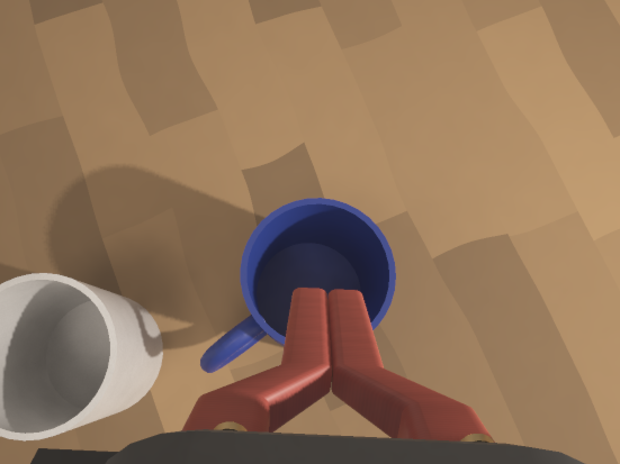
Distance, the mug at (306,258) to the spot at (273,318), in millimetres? It comes to 43 millimetres.
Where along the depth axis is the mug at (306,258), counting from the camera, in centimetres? Depth: 34.7 centimetres.
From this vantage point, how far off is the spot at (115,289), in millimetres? That's 342 millimetres.
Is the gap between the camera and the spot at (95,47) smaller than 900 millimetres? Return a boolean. True
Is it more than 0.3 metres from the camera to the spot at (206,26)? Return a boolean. True
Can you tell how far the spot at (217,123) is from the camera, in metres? The depth is 0.369 metres.
